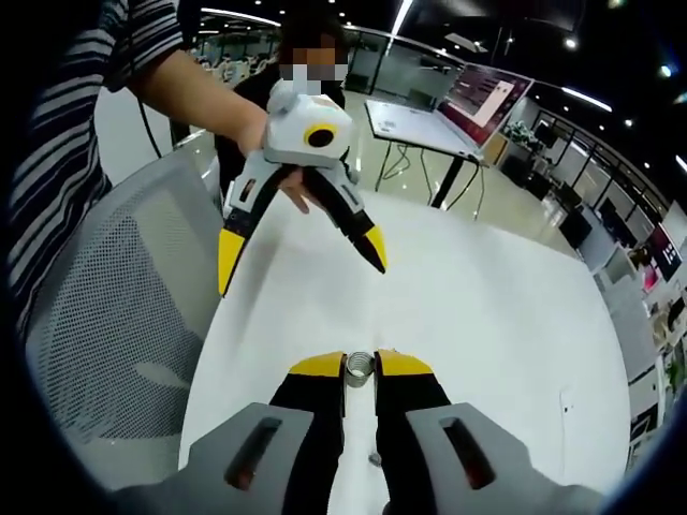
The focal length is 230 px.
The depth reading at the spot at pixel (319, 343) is 10 inches.
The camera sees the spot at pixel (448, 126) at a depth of 21 inches.
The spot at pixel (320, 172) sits 9 inches from the camera.
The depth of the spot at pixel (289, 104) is 6 inches.
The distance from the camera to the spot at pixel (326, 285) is 12 inches.
